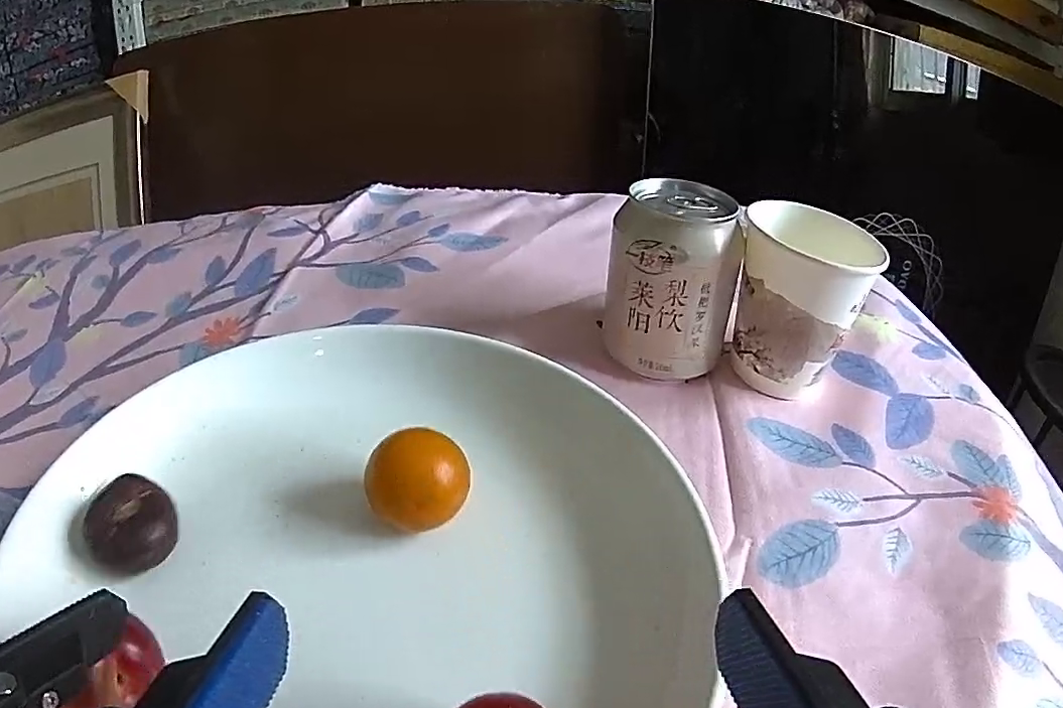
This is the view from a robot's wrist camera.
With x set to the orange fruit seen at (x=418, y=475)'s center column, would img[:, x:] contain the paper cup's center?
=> Yes
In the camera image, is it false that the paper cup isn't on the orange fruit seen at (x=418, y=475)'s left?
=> No
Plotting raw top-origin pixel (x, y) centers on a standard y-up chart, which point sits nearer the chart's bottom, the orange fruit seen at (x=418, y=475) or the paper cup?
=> The paper cup
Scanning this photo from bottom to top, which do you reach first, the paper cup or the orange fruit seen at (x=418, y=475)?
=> The orange fruit
